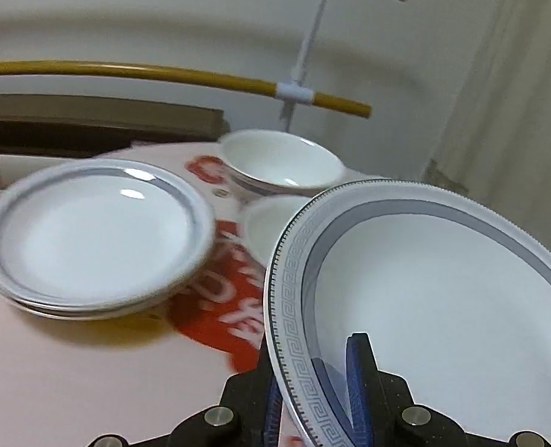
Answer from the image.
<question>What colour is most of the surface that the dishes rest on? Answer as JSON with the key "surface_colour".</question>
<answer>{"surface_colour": "pale pink"}</answer>
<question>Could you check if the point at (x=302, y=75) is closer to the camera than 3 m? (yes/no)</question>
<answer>yes</answer>
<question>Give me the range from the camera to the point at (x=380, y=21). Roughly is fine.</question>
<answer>1.4 m</answer>
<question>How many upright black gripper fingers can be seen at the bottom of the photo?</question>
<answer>Two upright black gripper fingers can be seen.</answer>
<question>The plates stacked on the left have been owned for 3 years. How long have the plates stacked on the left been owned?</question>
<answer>They have been owned for 3 years.</answer>
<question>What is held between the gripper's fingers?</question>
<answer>a white plate with a grey rim</answer>
